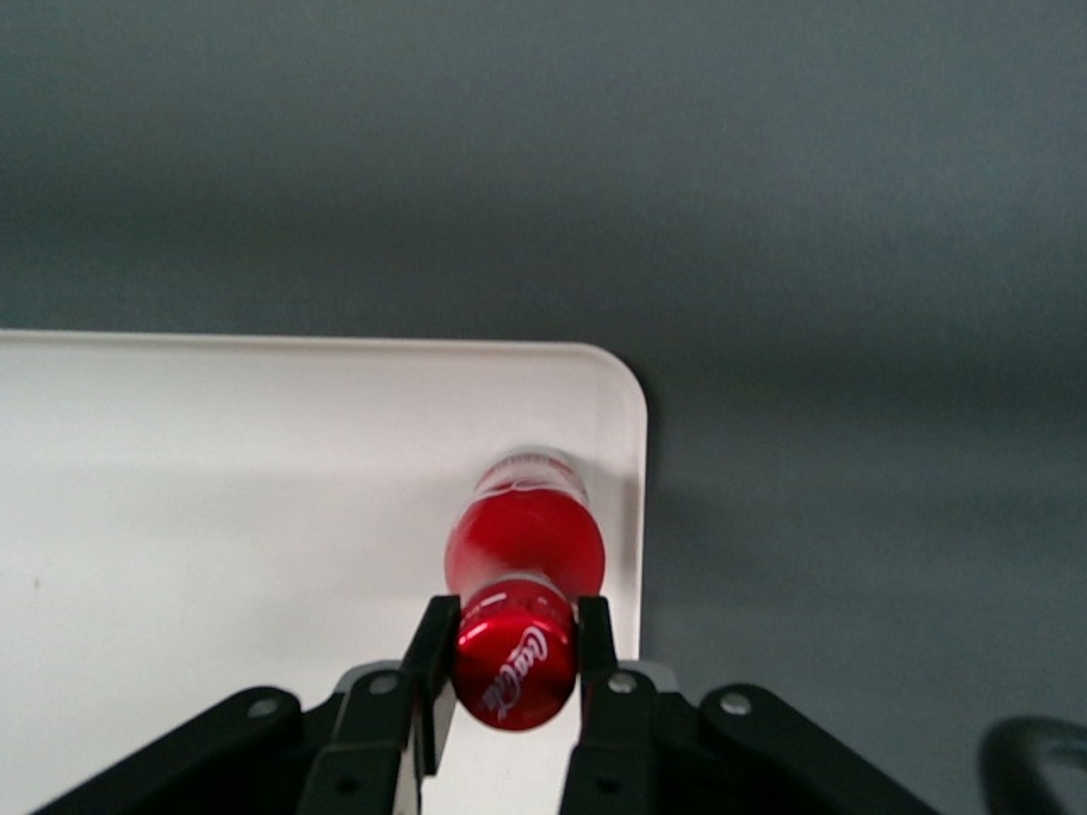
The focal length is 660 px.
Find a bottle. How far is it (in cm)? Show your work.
Pixel: (527, 544)
Opposite edges: (449, 589), (598, 589)
Apparent size = 598 − 449 = 149 px
True size ≈ 4.1 cm
Distance = focal length × true size / apparent size = 660 × 4.1 / 149 = 18.2 cm
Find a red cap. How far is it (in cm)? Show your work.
Pixel: (515, 669)
Opposite edges: (515, 576), (515, 729)
Apparent size = 729 − 576 = 153 px
True size ≈ 2.9 cm
Distance = focal length × true size / apparent size = 660 × 2.9 / 153 = 12.5 cm
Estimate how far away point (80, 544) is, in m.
0.323
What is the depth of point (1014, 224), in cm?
30.8
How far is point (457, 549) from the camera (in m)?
0.183
